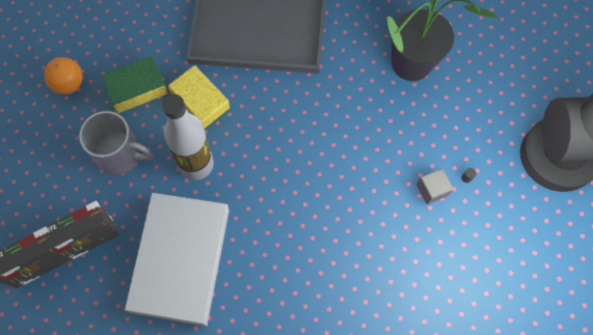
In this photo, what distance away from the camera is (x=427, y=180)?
1001mm

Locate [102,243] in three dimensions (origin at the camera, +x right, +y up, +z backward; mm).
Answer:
(-318, -124, -987)

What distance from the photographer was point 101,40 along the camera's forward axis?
1121mm

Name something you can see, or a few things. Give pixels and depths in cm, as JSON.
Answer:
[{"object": "bottle", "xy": [186, 139], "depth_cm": 88.8}, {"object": "mug", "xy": [108, 139], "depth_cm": 105.1}, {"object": "box", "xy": [52, 246], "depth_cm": 89.8}, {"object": "cube", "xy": [434, 186], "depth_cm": 99.8}]

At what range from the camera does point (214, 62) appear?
1.098 metres

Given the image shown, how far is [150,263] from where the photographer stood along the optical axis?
94.3 centimetres

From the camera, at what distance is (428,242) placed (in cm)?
100.6

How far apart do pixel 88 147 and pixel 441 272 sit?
60.7cm

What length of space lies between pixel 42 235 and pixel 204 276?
253 millimetres

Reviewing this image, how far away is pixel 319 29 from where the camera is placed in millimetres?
1134

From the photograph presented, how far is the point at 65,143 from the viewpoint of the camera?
105.1cm

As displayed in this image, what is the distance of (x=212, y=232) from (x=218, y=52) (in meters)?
0.346

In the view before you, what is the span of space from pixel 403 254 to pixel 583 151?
0.982ft

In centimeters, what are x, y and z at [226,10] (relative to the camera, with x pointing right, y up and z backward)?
(-12.9, 29.0, -114.4)

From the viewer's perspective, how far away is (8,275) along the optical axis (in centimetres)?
89.8
